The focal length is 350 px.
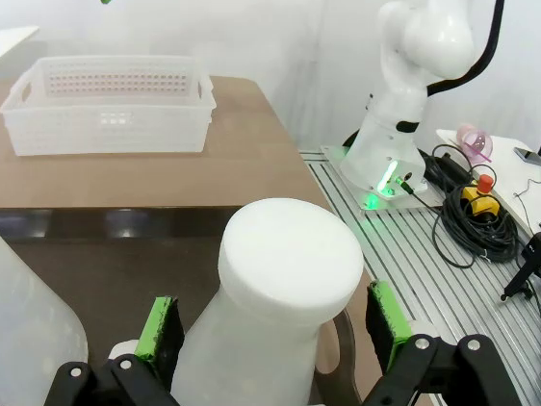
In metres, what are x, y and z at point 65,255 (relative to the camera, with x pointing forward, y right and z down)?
(0.287, -0.193, 0.050)

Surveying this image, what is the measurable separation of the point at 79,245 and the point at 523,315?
0.745 m

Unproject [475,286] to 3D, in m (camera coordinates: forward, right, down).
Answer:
(0.573, 0.391, 0.158)

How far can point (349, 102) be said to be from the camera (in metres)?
1.510

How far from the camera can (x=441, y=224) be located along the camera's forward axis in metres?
0.699

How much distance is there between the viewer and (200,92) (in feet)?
1.605

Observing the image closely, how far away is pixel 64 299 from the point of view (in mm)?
254

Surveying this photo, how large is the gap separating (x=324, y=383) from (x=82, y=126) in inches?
15.40

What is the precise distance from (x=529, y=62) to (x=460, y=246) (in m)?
1.734

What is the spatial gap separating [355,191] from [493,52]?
41.4cm

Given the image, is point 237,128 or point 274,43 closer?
point 237,128

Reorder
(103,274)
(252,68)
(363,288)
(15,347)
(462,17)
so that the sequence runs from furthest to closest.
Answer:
(252,68), (462,17), (363,288), (103,274), (15,347)

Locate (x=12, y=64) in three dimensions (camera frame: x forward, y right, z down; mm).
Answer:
(1012, -997, -539)

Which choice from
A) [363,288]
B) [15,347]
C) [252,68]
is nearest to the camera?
[15,347]

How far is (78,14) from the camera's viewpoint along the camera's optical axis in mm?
989

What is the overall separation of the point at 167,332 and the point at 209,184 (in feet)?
1.036

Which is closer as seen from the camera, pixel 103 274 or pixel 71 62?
pixel 103 274

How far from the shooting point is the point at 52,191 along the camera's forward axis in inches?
13.74

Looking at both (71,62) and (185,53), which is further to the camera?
(185,53)

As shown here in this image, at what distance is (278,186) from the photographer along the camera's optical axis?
0.447 meters

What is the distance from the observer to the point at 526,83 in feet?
5.384

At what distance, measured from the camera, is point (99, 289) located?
0.272m

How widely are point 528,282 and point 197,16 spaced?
1.291m
